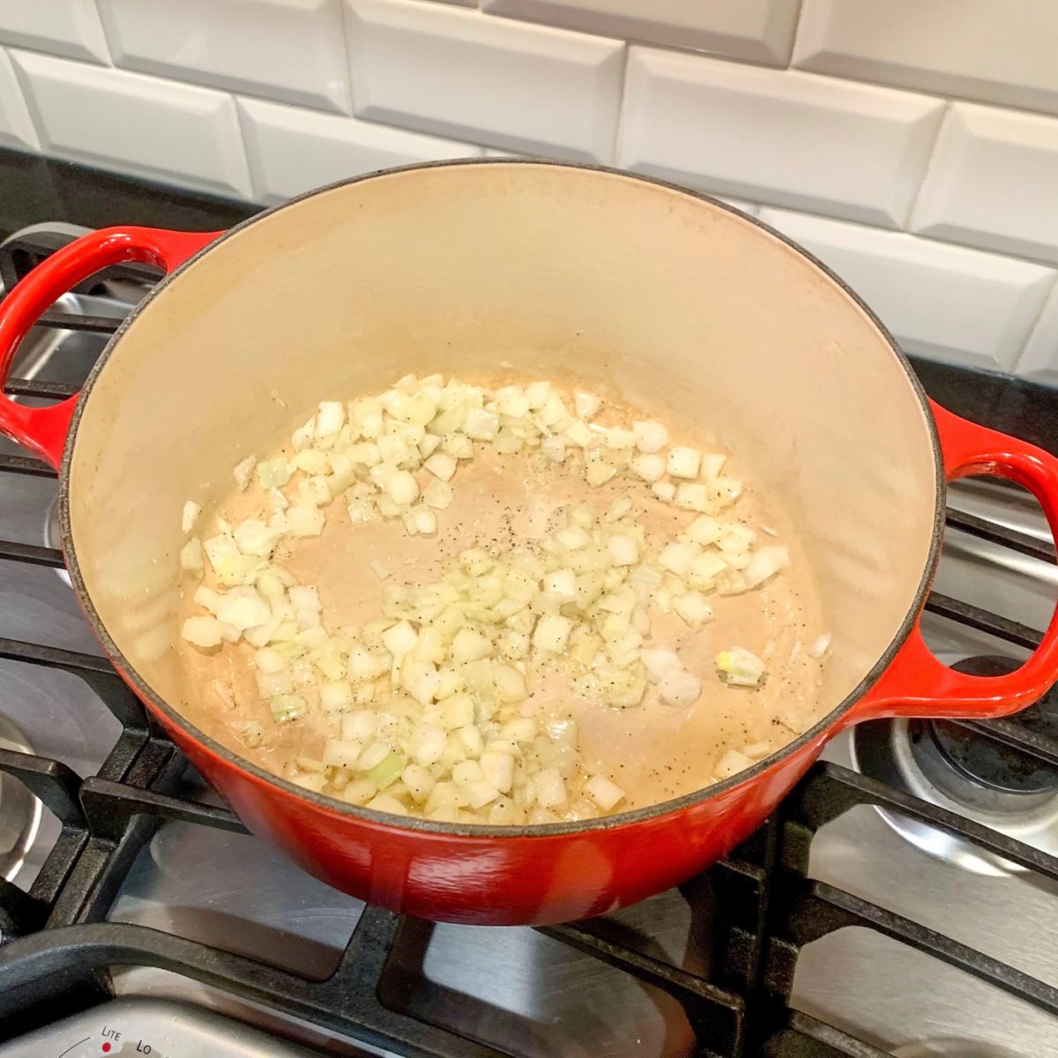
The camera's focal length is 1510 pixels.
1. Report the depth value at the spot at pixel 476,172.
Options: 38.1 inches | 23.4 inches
23.4 inches
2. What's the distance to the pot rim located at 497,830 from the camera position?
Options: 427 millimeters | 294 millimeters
427 millimeters
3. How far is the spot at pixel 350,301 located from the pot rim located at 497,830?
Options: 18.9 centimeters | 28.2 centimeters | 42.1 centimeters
28.2 centimeters
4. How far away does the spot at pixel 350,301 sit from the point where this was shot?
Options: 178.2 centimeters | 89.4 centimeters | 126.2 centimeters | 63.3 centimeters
63.3 centimeters
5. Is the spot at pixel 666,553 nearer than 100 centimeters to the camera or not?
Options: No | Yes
Yes
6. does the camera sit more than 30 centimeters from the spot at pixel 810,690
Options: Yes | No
Yes
